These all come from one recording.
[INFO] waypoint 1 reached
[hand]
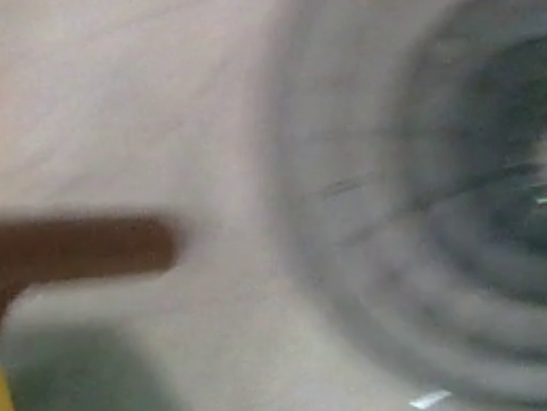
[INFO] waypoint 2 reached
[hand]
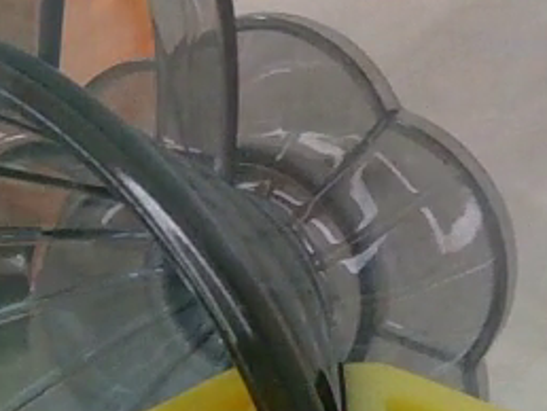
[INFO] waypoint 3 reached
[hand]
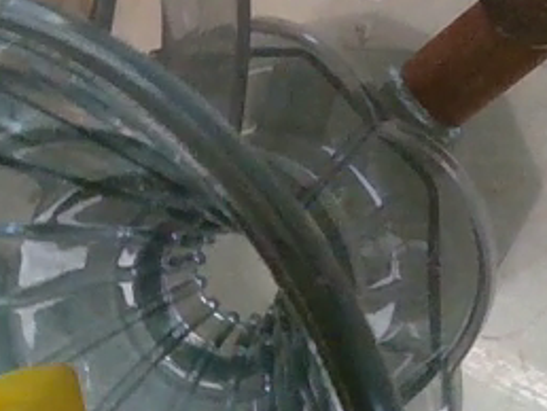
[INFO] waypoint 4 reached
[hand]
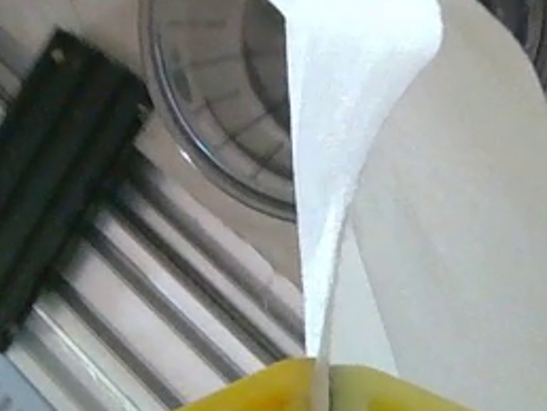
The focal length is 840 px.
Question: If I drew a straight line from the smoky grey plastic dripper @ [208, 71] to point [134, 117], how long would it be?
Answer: 17.7cm

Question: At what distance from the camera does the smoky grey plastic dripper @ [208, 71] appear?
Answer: 22.2cm

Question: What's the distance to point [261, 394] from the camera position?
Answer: 8.5cm

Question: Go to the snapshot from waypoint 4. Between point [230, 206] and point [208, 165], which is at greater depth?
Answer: point [230, 206]

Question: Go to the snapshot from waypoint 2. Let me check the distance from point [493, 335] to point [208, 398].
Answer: 21.2cm

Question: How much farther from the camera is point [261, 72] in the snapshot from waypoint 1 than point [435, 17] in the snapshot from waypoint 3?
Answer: 3.5cm

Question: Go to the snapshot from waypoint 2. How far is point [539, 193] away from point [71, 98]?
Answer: 22.1cm

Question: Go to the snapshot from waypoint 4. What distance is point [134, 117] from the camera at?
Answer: 39.2cm

